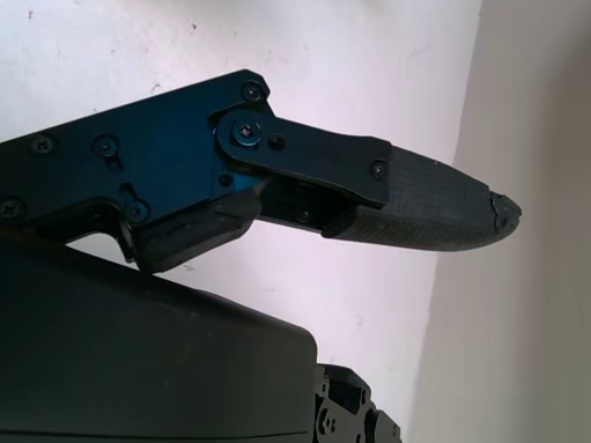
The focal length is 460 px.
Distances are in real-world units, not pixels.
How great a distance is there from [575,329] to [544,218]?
0.565 ft

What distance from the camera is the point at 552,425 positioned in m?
0.607

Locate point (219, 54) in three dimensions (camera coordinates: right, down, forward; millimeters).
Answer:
(-48, -104, 282)

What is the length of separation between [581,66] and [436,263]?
43.4 cm

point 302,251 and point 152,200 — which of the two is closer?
point 152,200

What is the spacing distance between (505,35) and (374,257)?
597mm

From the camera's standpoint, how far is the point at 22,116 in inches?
7.18

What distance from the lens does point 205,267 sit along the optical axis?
0.279 m

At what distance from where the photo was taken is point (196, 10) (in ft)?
0.865

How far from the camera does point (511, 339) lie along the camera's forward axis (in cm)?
65.8

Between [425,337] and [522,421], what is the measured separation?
0.531ft

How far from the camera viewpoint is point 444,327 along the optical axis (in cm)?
68.6

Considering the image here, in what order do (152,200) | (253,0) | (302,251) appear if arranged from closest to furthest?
(152,200) < (253,0) < (302,251)

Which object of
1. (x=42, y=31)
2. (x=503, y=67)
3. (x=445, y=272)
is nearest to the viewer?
(x=42, y=31)

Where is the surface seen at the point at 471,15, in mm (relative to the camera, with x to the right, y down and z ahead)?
(321, -376, 837)

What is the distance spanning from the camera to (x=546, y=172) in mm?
743

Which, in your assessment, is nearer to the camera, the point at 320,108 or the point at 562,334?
the point at 320,108

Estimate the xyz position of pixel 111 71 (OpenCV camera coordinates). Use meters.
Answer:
(-0.090, -0.073, 0.218)

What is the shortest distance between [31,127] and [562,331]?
0.693 meters

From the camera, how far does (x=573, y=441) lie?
0.593 meters

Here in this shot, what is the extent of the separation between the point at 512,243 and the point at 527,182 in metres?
0.111

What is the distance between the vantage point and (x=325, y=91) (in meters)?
0.397

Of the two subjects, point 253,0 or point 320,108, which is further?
point 320,108
